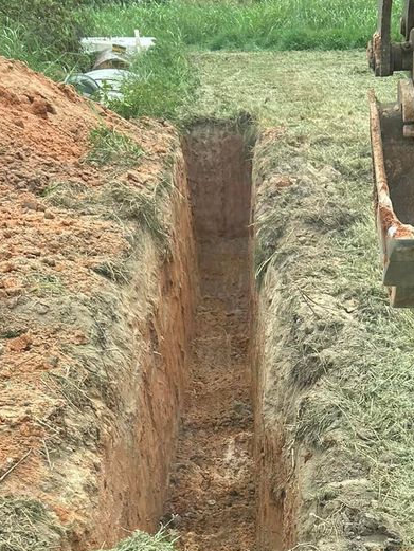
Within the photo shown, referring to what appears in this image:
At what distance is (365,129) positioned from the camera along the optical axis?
33.2ft

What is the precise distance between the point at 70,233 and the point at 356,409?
2971 millimetres

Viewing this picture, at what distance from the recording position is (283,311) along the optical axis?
713 cm

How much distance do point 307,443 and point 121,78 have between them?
6.99 meters

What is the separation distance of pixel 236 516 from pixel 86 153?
379cm

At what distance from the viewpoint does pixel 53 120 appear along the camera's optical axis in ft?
30.1

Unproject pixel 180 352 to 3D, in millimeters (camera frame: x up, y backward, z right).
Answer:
(-787, -9593, -266)

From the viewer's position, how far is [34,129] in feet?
28.3

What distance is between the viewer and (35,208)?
7.60 m

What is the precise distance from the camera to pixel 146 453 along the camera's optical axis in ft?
22.6

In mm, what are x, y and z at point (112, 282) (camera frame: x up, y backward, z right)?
(-62, -7002, -679)

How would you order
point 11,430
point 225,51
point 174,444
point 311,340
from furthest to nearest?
point 225,51
point 174,444
point 311,340
point 11,430

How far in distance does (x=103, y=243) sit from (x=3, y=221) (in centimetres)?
82

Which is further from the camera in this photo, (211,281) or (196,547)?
(211,281)

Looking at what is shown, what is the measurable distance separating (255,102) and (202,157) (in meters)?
0.94

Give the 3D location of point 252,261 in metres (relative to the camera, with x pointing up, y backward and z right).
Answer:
(0.14, -9.76, 0.47)

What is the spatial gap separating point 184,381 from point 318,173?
8.08 ft

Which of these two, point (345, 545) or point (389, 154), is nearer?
point (345, 545)

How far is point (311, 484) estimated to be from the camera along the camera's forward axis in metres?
4.94

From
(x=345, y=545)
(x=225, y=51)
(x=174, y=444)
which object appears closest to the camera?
(x=345, y=545)

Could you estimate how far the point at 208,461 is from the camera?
834 centimetres

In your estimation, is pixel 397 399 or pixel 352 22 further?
pixel 352 22

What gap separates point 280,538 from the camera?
19.1 feet
